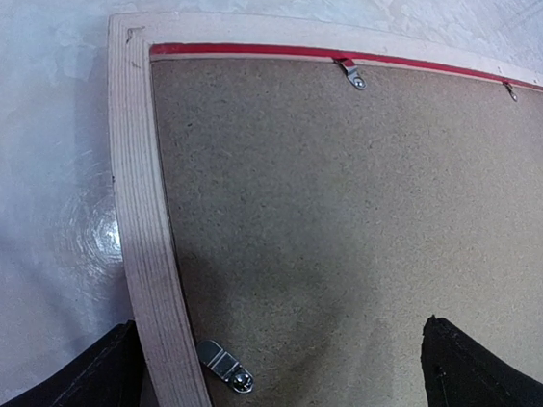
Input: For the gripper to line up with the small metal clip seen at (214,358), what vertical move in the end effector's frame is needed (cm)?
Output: Offset is 0.5 cm down.
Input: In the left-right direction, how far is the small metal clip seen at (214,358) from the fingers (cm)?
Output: 2.1 cm left, roughly.
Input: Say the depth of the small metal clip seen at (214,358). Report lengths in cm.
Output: Depth: 9.5 cm.
